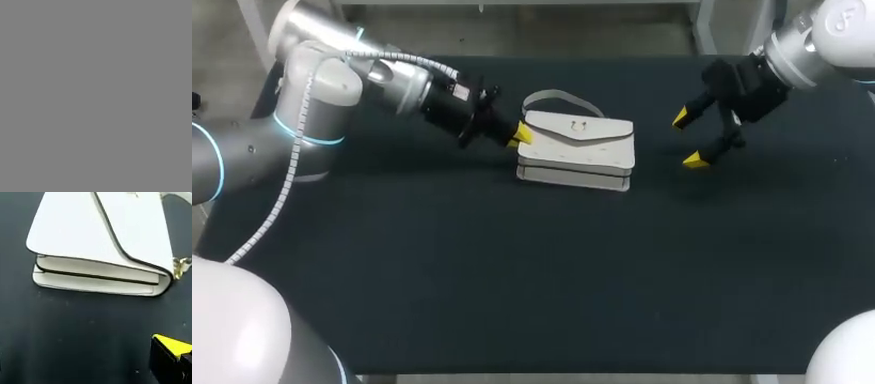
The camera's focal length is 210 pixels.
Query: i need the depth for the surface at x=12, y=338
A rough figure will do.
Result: 18cm
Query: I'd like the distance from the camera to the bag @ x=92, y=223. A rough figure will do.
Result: 18cm
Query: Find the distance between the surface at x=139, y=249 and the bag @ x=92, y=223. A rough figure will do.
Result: 5cm
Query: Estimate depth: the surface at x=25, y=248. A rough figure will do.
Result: 23cm
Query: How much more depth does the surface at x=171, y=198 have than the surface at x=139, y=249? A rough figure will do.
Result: 15cm
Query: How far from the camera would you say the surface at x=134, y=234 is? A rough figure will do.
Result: 17cm
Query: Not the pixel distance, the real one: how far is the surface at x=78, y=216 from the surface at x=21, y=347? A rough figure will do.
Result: 13cm
